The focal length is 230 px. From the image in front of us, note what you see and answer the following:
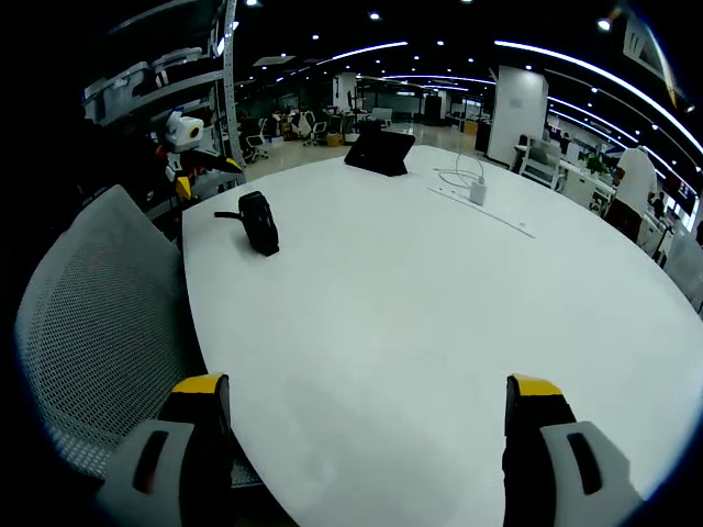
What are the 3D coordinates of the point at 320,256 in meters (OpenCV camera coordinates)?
(-0.060, -0.020, 0.347)

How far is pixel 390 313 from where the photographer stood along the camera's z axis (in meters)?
0.264

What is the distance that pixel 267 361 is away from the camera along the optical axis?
0.213 meters

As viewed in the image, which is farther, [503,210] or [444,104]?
[444,104]

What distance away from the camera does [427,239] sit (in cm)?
38.1

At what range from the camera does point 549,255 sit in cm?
35.2

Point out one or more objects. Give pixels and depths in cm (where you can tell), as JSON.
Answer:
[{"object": "mesh chair", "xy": [93, 329]}, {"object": "tape measure", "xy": [258, 221], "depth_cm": 33.5}]

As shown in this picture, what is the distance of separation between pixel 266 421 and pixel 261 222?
0.279 m

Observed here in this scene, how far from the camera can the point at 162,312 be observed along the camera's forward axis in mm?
229

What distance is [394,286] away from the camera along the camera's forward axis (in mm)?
298

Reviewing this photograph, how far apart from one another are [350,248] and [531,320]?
0.286m

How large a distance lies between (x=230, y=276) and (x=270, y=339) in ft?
0.473

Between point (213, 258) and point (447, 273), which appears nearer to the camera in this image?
point (447, 273)

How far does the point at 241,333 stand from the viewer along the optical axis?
0.782 ft

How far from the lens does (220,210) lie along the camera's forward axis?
50.6 centimetres

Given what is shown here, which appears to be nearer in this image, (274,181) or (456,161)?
(274,181)

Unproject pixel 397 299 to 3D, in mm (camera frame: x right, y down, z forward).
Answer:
(45, 36, 280)

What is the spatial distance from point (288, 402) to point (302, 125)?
228.36 inches
